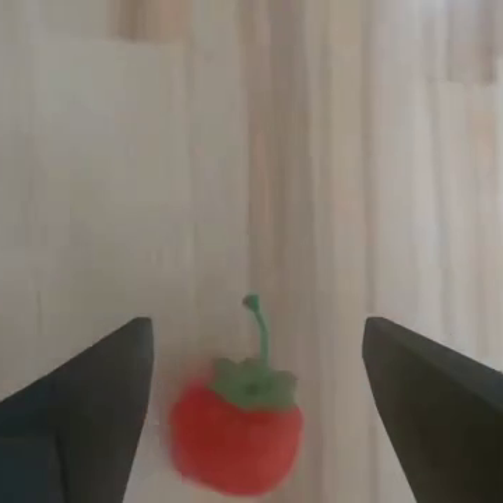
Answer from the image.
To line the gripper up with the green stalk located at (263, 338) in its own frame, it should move 0.4 centimeters to the right and 3.0 centimeters down.
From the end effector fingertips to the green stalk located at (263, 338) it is 5.4 centimeters.
